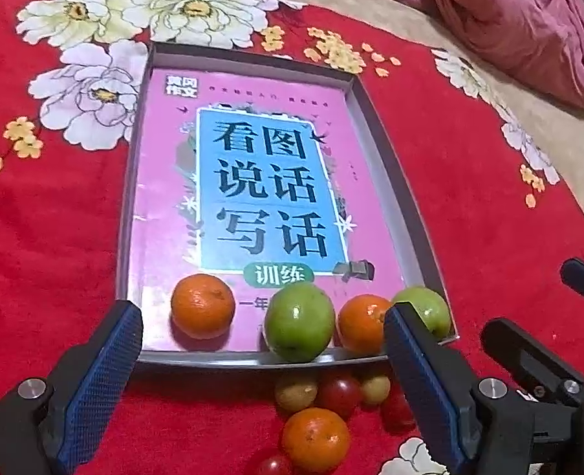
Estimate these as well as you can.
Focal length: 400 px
Judging by depth only, is the spot at pixel (105, 76) nearer to the viewer than the spot at pixel (452, 336)?
Answer:
No.
Tell me the distance between the camera and the spot at pixel (65, 277).
Answer:
23.2 cm.
Could you estimate how far the spot at pixel (576, 310) is from the camera?
Answer:
35.6 cm.
Camera-to-spot at pixel (507, 280) range?
Answer:
35.5 cm.
what depth is the spot at pixel (570, 171) at
Answer:
54.3 cm.
In this image, is the spot at pixel (518, 48) over 46 cm away from the camera?
Answer:
Yes.
Judging from the image, how far is the spot at pixel (570, 171) from the spot at pixel (452, 336)?
Answer:
47.9 cm.
How long would a straight line from the spot at pixel (576, 310) to the spot at pixel (65, 277) be?
Answer:
48.4 cm.
